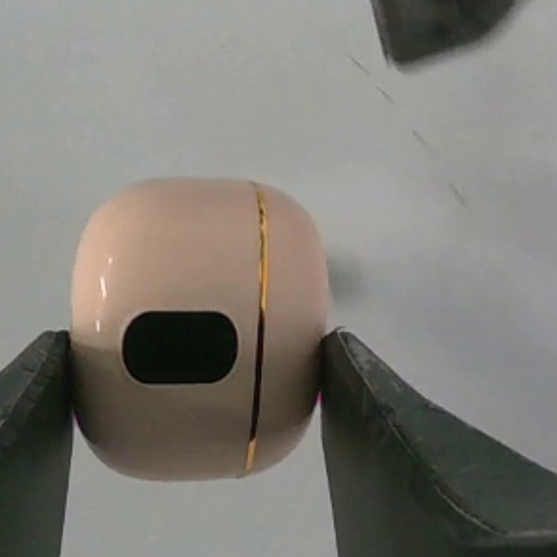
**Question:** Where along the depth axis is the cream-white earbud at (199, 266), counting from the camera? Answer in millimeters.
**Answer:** about 131 millimeters

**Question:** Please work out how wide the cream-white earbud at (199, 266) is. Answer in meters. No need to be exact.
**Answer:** about 0.04 meters

